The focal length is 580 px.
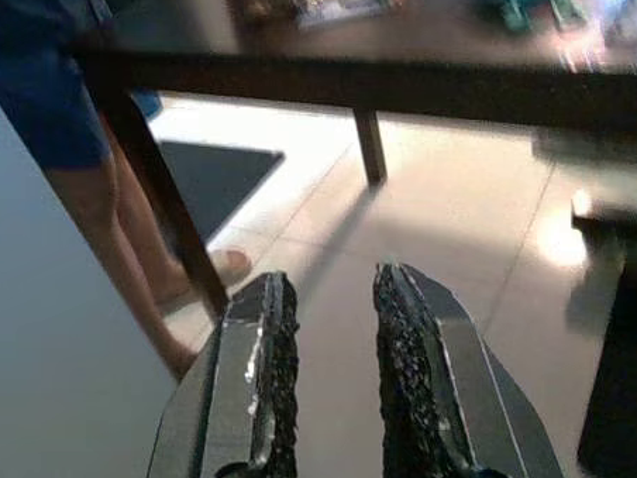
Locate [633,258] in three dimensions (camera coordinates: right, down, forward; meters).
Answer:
(0.602, 0.037, 1.145)

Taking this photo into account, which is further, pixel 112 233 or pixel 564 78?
pixel 112 233

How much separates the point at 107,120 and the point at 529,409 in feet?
2.767

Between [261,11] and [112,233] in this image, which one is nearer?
[261,11]

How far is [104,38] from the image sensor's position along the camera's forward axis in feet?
2.455

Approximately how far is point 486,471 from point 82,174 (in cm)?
86.9

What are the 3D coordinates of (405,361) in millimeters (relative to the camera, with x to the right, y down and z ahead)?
(13, 18, 88)

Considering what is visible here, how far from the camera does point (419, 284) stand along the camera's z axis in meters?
0.097

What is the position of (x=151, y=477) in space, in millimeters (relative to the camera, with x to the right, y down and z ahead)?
(-20, 28, 67)

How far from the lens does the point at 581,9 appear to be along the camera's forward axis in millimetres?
441

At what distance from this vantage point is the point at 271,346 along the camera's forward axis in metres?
0.082

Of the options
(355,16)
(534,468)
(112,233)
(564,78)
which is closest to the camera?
(534,468)

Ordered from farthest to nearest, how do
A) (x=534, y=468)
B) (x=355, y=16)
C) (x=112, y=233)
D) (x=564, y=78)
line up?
(x=112, y=233)
(x=355, y=16)
(x=564, y=78)
(x=534, y=468)

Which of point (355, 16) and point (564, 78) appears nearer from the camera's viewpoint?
point (564, 78)

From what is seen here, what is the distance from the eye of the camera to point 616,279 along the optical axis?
1123mm

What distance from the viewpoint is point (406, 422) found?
0.269 feet

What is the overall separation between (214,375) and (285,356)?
0.016 meters

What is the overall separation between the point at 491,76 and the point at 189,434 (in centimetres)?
41.3

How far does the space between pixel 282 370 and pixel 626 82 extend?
1.236 ft

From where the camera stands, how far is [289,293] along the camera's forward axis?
10.5 centimetres

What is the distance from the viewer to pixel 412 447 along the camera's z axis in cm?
7.8

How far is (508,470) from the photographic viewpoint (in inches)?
2.62

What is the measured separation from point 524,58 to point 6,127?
1.573 ft
